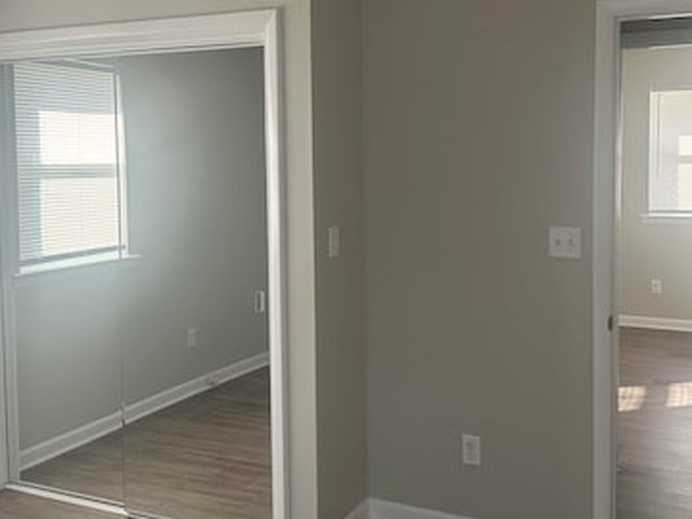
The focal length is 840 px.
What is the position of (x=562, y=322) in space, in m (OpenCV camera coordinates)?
(0.81, 0.23, 3.17)

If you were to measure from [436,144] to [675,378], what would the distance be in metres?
3.31

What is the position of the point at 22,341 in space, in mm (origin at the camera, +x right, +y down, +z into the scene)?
(-1532, 387, 4002)

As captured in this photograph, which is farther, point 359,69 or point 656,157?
point 656,157

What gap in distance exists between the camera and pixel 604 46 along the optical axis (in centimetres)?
297

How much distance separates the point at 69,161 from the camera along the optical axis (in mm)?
3804

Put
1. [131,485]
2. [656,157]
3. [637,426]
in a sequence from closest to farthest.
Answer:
[131,485]
[637,426]
[656,157]

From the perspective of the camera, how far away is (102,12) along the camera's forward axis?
11.3 ft

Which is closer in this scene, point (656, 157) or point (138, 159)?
point (138, 159)

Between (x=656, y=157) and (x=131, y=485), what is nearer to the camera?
(x=131, y=485)

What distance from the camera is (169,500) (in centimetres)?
366

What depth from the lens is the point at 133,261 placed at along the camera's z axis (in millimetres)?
3728

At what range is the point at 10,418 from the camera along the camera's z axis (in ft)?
13.1

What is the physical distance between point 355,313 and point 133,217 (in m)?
1.08

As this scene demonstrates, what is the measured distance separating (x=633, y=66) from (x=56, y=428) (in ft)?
17.9

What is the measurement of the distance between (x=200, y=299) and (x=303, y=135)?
97 cm

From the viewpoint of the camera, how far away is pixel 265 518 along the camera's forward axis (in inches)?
136

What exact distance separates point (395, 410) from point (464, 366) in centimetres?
36

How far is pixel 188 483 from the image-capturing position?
3.69m

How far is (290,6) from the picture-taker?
303 centimetres

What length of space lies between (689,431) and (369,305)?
88.3 inches

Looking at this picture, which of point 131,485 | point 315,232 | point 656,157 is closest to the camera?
point 315,232

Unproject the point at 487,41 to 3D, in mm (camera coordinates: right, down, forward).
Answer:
(537, -828, 3149)
